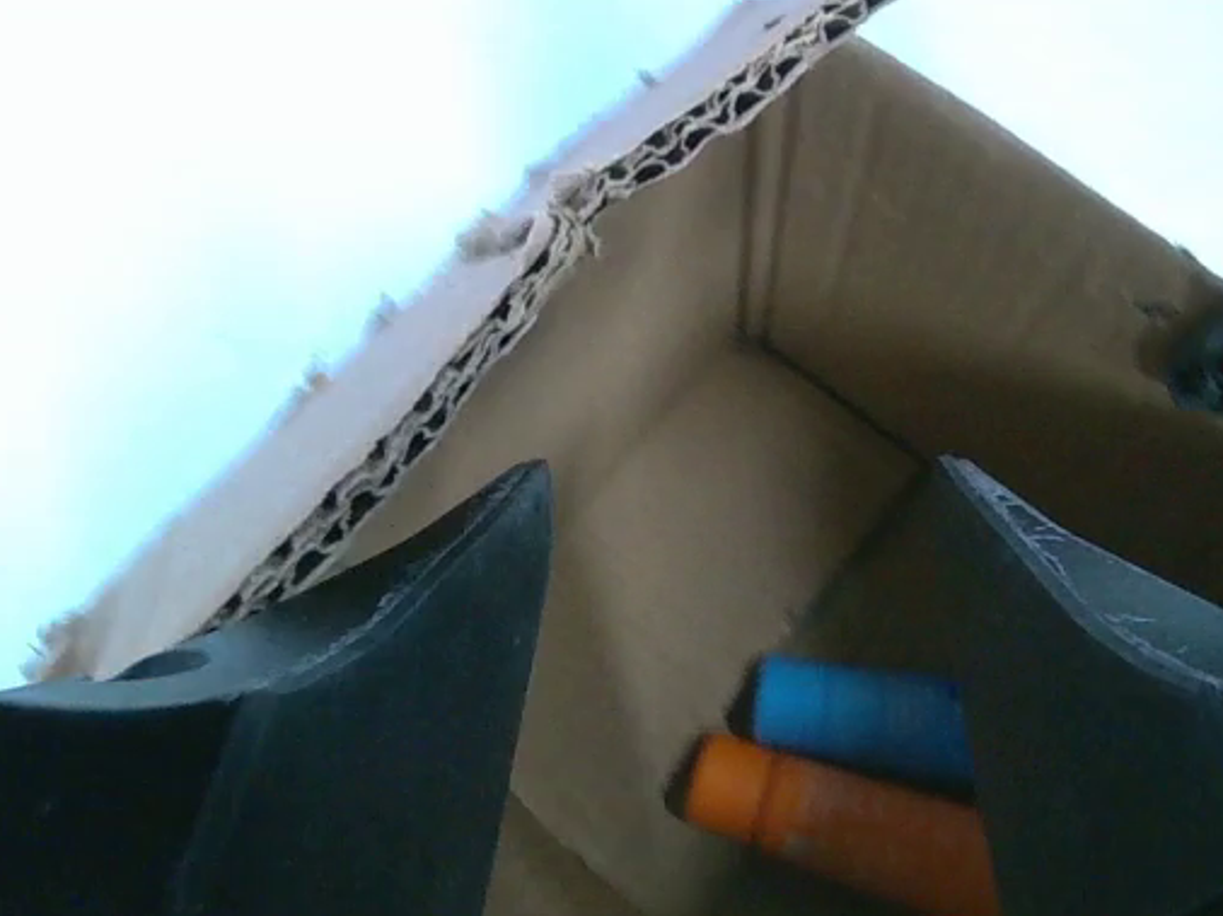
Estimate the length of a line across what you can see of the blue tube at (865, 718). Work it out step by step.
Physical span ≈ 2.8 cm
Edge pixels: (859, 766), (872, 672)
Apparent span = √((872 − 859)² + (766 − 672)²) = 95 px
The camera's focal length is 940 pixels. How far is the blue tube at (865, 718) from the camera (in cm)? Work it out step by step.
Distance from the camera = focal length × physical span ÷ apparent span = 940 × 2.8 ÷ 95 = 27.7 cm
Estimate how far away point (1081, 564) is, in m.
0.106
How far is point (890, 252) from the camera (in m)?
0.256
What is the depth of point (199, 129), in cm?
38.7
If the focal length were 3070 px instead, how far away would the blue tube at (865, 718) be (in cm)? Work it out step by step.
Distance from the camera = focal length × physical span ÷ apparent span = 3070 × 2.8 ÷ 95 = 90.5 cm
